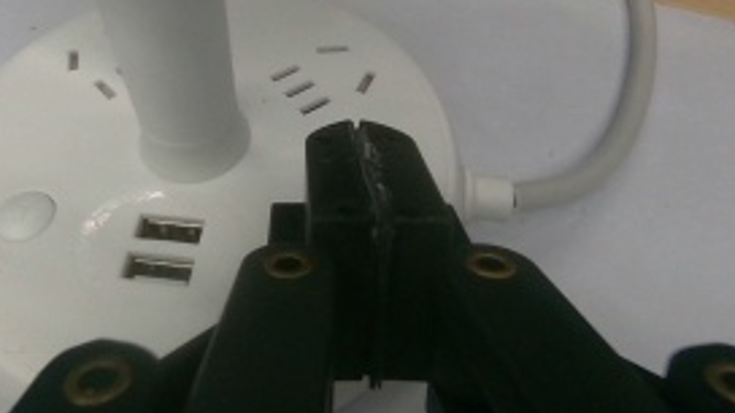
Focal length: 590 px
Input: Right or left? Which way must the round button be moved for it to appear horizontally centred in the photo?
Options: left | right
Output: right
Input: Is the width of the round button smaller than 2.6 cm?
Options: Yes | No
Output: Yes
